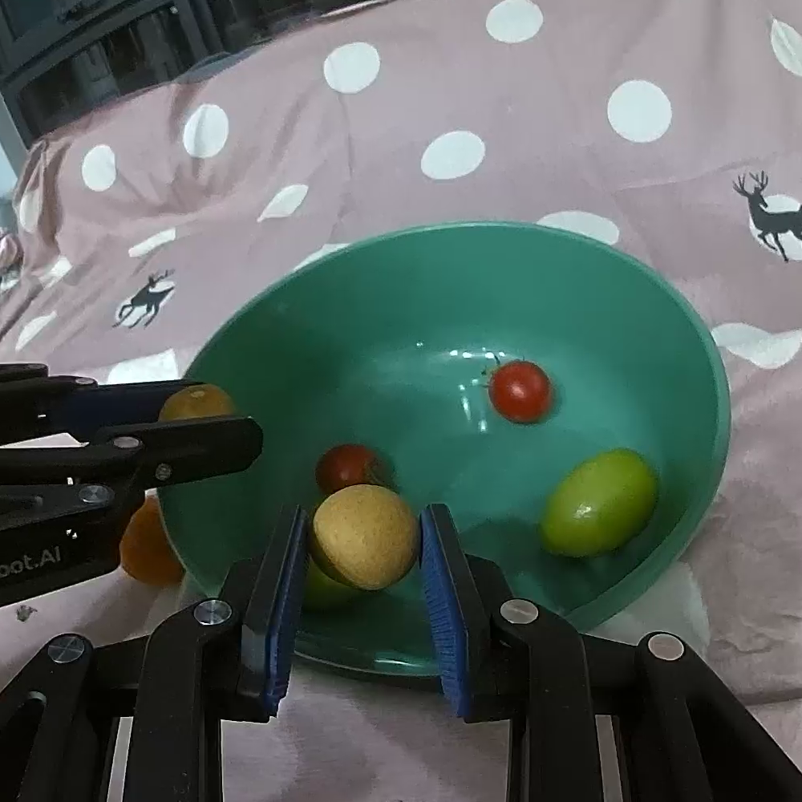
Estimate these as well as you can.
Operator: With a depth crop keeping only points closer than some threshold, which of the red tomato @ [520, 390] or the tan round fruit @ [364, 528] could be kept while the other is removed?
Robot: the tan round fruit
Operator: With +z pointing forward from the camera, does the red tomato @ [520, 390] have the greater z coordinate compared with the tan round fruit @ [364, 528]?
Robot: yes
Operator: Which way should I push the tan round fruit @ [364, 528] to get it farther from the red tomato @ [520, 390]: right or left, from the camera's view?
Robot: left
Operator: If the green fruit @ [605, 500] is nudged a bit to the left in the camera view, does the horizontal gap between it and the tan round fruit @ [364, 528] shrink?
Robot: yes
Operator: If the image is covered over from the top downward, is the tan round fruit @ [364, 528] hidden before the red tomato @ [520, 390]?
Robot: no
